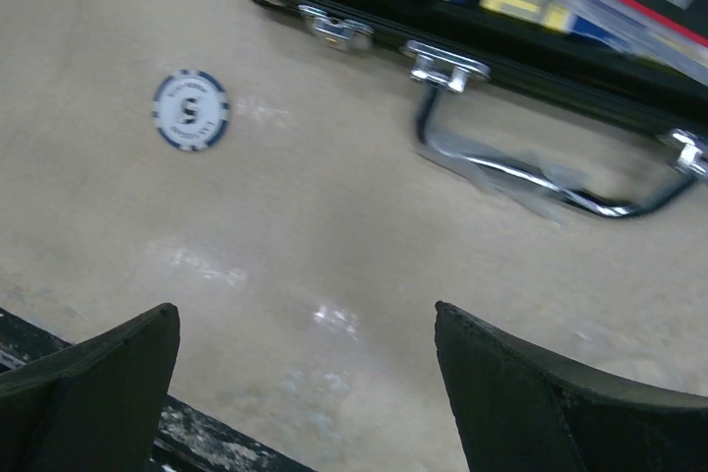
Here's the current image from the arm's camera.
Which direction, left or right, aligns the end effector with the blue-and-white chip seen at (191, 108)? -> Left.
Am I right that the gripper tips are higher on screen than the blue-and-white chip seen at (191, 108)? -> No.
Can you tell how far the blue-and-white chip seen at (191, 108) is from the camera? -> About 8.5 inches.
